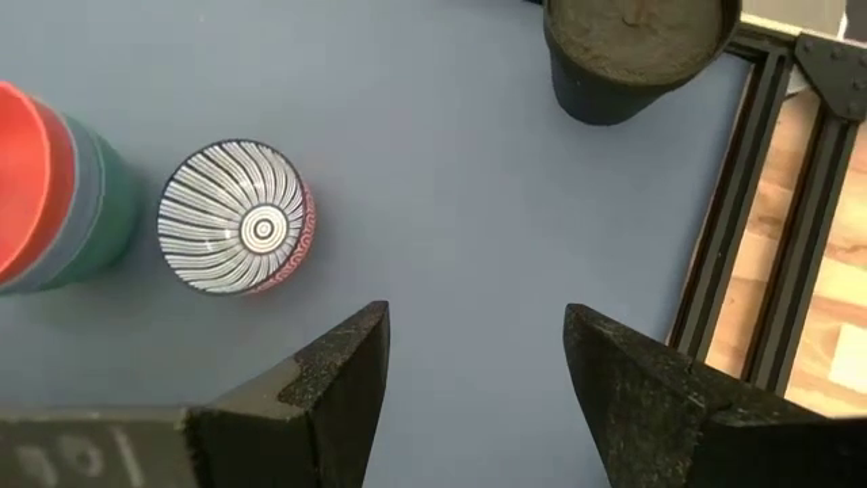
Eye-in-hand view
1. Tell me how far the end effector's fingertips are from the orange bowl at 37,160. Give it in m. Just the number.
0.355
